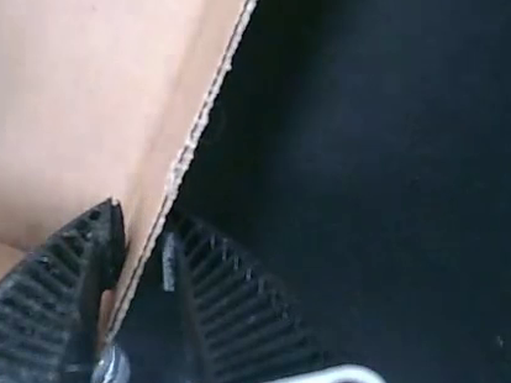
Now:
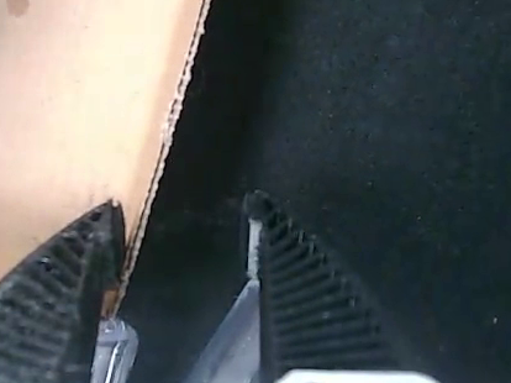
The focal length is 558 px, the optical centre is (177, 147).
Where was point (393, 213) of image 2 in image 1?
[418, 229]
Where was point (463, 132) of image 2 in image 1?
[507, 144]
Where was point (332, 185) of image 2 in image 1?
[354, 195]
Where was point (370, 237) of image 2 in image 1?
[390, 254]
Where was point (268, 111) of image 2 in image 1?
[288, 108]
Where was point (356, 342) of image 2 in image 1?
on the gripper
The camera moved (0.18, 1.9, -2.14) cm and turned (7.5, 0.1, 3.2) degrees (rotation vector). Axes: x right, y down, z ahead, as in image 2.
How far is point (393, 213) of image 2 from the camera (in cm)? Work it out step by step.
In image 1: (418, 229)
Lens distortion: small
Corrected for the turn = (418, 229) rotated by (-7.5, -0.1, -3.2) degrees = (430, 291)
Shift in y = 291 - 213 = 78 px
Pixels from centre = 291 - 147 = 144 px
Depth = (focal length · move down - pixels from centre · move ahead) / shift = (558 · 1.9 - 144 · (-2.14)) / 78 = (1060.2 - (-308.16)) / 78 = 1368.36 / 78 = 17.5 cm
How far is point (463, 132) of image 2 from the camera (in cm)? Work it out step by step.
In image 1: (507, 144)
Lens distortion: small
Corrected for the turn = (507, 144) rotated by (-7.5, -0.1, -3.2) degrees = (509, 199)
Shift in y = 199 - 132 = 67 px
Pixels from centre = 199 - 147 = 52 px
Depth = (focal length · move down - pixels from centre · move ahead) / shift = (558 · 1.9 - 52 · (-2.14)) / 67 = (1060.2 - (-111.28)) / 67 = 1171.48 / 67 = 17.5 cm
